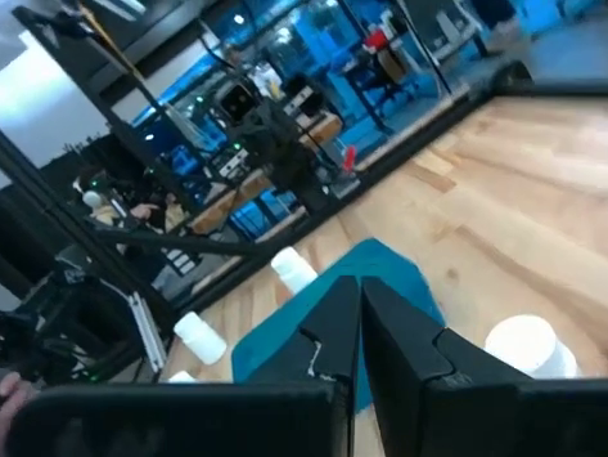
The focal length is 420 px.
Determine the additional camera distance of the spot at pixel (x=151, y=46) over the spot at pixel (x=399, y=283). (in millimetres) Digits only. -> 3907
dist the spot at pixel (x=393, y=343) to the spot at pixel (x=135, y=41)? (in millimetres) Digits only. -> 4849
how far the spot at pixel (x=151, y=46) from the spot at pixel (x=332, y=330)
(in millimetres) Digits only. -> 4791
